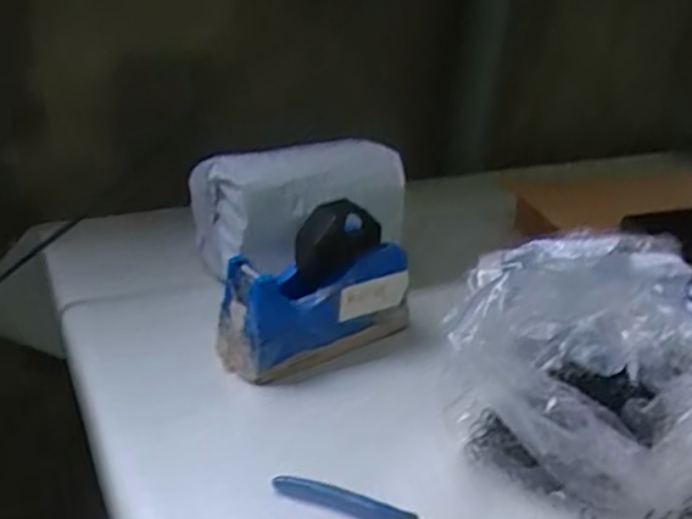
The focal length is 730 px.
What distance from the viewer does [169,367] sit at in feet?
1.945

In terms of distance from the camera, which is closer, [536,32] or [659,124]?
[536,32]

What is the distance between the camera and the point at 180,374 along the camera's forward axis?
0.582 m

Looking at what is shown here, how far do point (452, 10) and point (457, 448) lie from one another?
668 mm

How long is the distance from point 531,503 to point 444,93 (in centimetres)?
71.3

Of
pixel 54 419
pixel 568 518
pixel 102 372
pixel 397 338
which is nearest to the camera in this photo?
pixel 568 518

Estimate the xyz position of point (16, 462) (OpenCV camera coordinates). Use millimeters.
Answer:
(-410, 252, 911)

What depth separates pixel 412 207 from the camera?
0.920 meters

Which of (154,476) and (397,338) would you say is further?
(397,338)

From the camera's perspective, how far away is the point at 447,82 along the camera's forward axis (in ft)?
3.443

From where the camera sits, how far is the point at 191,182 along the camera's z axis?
0.713 meters

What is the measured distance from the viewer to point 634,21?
1117 mm

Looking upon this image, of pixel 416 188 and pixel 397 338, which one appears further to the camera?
pixel 416 188

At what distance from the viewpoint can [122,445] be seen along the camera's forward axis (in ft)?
1.697

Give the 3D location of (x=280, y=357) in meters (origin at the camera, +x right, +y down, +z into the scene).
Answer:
(-0.050, 0.076, 0.565)

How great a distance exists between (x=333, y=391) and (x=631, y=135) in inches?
35.02

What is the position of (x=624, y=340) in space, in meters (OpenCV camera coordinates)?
(0.210, 0.061, 0.554)

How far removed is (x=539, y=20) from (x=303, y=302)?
2.219 ft

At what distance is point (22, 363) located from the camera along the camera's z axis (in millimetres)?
891

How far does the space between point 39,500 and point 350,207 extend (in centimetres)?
60.5

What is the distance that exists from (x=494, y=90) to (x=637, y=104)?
28.5cm

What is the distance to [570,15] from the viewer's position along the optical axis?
3.494 feet

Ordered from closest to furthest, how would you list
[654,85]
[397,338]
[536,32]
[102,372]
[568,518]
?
[568,518] → [102,372] → [397,338] → [536,32] → [654,85]
